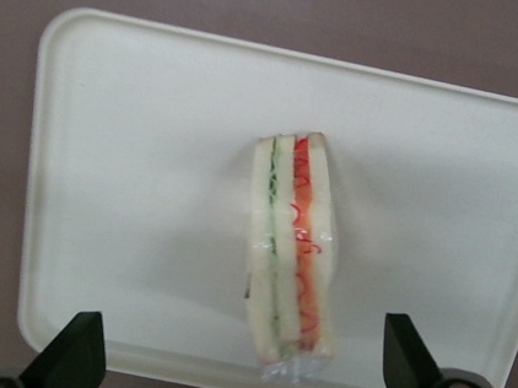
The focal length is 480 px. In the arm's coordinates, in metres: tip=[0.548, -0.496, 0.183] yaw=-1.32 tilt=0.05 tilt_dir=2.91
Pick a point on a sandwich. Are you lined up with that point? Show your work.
Sandwich: pixel (292, 253)
Going straight down, the gripper lands at: (265, 213)
Offset right in the picture ≈ 0.015 m
Offset up in the picture ≈ -0.020 m
Picture right, in the arm's axes = (cos(yaw), sin(yaw)) = (cos(-1.32), sin(-1.32)) = (0.248, -0.969)
Picture up, in the arm's axes = (-sin(yaw), cos(yaw)) = (0.969, 0.248)
Move = offset right * picture right + offset up * picture up = 0.015 * (0.248, -0.969) + (-0.020) * (0.969, 0.248) = (-0.016, -0.019) m
New position = tip + move = (0.548, -0.496) + (-0.016, -0.019) = (0.532, -0.515) m
Distance to move = sqrt((-0.016)^2 + (-0.019)^2) = 0.025 m
Lined up (within 0.02 m)? 0.025 >= 0.02, so no
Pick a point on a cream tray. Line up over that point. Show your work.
Cream tray: pixel (133, 174)
Going straight down, the gripper lands at: (265, 213)
Offset right in the picture ≈ -0.099 m
Offset up in the picture ≈ 0.010 m
Picture right, in the arm's axes = (cos(yaw), sin(yaw)) = (cos(-1.32), sin(-1.32)) = (0.248, -0.969)
Picture up, in the arm's axes = (-sin(yaw), cos(yaw)) = (0.969, 0.248)
Move = offset right * picture right + offset up * picture up = -0.099 * (0.248, -0.969) + 0.010 * (0.969, 0.248) = (-0.015, 0.098) m
New position = tip + move = (0.548, -0.496) + (-0.015, 0.098) = (0.533, -0.398) m
Distance to move = sqrt((-0.015)^2 + 0.098^2) = 0.099 m
Lined up before the move (within 0.02 m)? 0.099 >= 0.02, so no
